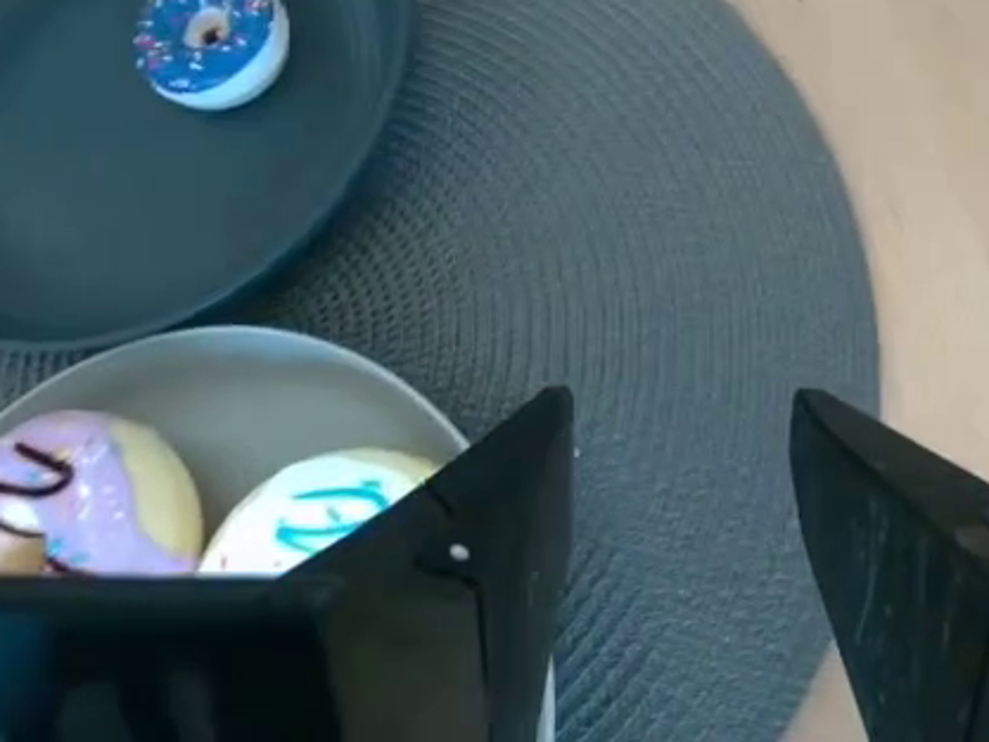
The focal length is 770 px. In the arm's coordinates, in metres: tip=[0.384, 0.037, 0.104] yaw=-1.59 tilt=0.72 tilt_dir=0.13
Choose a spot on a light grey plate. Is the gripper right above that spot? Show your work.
Light grey plate: pixel (257, 397)
Where the gripper would land: (700, 520)
Gap right in the image ≈ -0.132 m
Gap up in the image ≈ 0.036 m
Image right, in the arm's axes = (cos(yaw), sin(yaw)) = (cos(-1.59), sin(-1.59)) = (-0.019, -1.000)
Image up, in the arm's axes = (-sin(yaw), cos(yaw)) = (1.000, -0.019)
Move = gap right * image right + gap up * image up = -0.132 * (-0.019, -1.000) + 0.036 * (1.000, -0.019) = (0.039, 0.131) m
New position = tip + move = (0.384, 0.037) + (0.039, 0.131) = (0.423, 0.168) m
Distance to move = sqrt(0.039^2 + 0.131^2) = 0.137 m
Lined up (within 0.02 m)? 0.137 >= 0.02, so no
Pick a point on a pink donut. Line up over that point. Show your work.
Pink donut: pixel (55, 484)
Where the gripper would land: (700, 520)
Gap right in the image ≈ -0.165 m
Gap up in the image ≈ 0.006 m
Image right, in the arm's axes = (cos(yaw), sin(yaw)) = (cos(-1.59), sin(-1.59)) = (-0.019, -1.000)
Image up, in the arm's axes = (-sin(yaw), cos(yaw)) = (1.000, -0.019)
Move = gap right * image right + gap up * image up = -0.165 * (-0.019, -1.000) + 0.006 * (1.000, -0.019) = (0.009, 0.165) m
New position = tip + move = (0.384, 0.037) + (0.009, 0.165) = (0.393, 0.202) m
Distance to move = sqrt(0.009^2 + 0.165^2) = 0.165 m
Lined up to begin with (within 0.02 m)? 0.165 >= 0.02, so no
